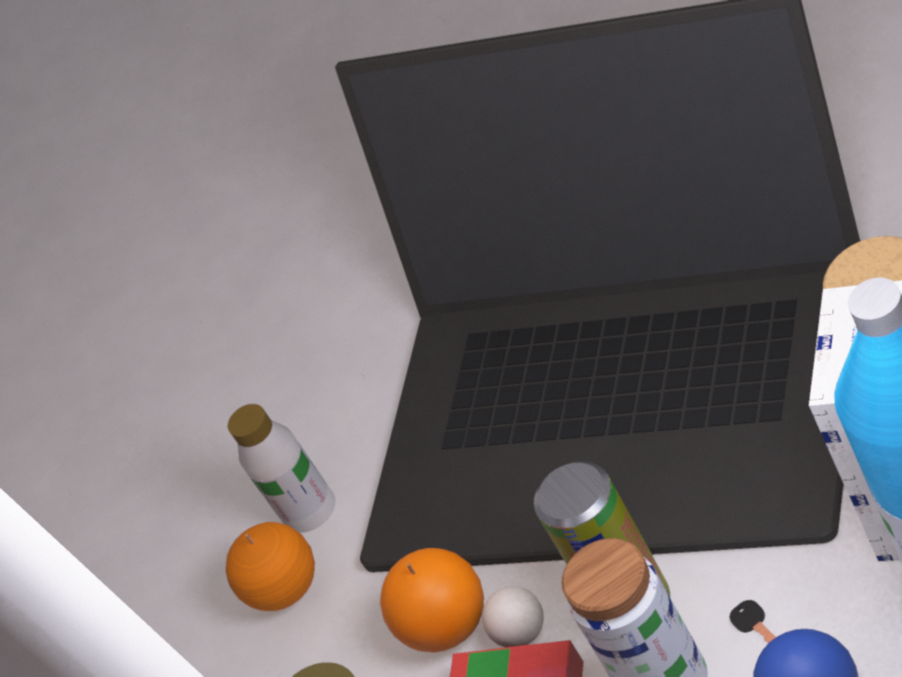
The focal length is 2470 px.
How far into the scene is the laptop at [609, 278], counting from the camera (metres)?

roughly 1.88 meters

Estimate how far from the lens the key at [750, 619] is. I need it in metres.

roughly 1.65 meters

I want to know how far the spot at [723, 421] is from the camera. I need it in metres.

roughly 1.76 meters

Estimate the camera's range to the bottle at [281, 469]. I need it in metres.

roughly 1.81 meters

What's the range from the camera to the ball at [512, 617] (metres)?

roughly 1.68 meters

